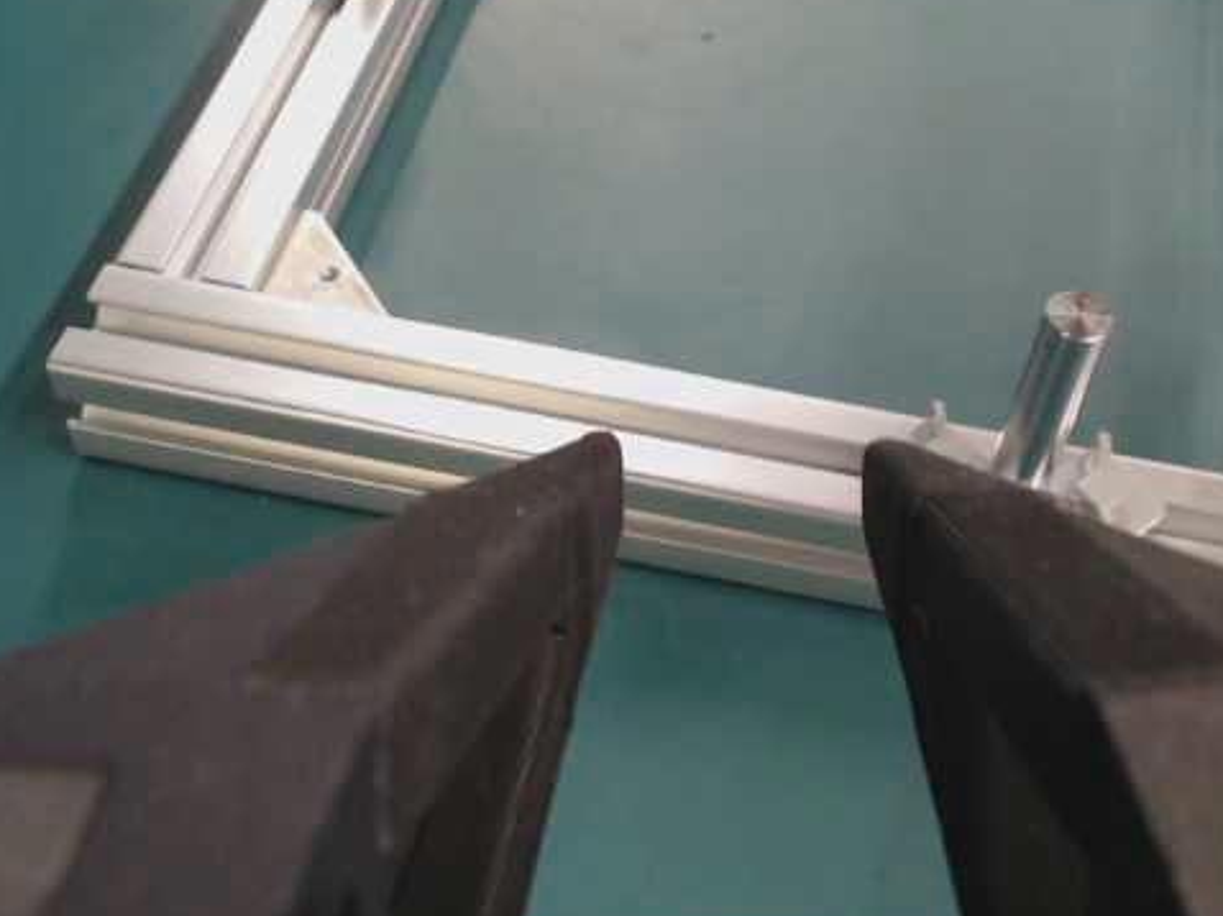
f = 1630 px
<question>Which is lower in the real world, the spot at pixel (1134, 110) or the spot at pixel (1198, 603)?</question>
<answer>the spot at pixel (1134, 110)</answer>
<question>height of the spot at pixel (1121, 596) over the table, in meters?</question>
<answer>0.228 meters</answer>
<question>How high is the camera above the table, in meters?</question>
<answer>0.294 meters</answer>
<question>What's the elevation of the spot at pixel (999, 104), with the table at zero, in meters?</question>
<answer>0.000 meters</answer>
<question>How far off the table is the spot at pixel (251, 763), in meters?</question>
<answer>0.236 meters</answer>
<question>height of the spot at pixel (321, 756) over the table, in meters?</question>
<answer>0.236 meters</answer>
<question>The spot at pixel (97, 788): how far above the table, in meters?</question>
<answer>0.236 meters</answer>
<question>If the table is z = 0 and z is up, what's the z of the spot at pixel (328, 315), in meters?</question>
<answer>0.028 meters</answer>
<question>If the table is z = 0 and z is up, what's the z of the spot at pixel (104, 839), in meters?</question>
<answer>0.238 meters</answer>
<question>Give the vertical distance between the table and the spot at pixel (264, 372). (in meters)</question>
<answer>0.024 meters</answer>
